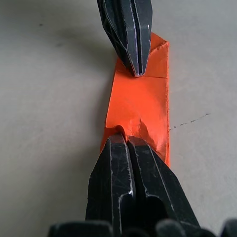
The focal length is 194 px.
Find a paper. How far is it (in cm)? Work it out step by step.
Pixel: (138, 106)
Edge pixels: (111, 90), (168, 100)
Apparent size = √((168 - 111)² + (100 - 90)²) = 58 px
Real size ≈ 3.7 cm
Depth = focal length × real size / apparent size = 194 × 3.7 / 58 = 12.4 cm
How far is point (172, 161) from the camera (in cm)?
10.4
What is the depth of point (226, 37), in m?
0.162
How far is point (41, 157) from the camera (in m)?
0.106
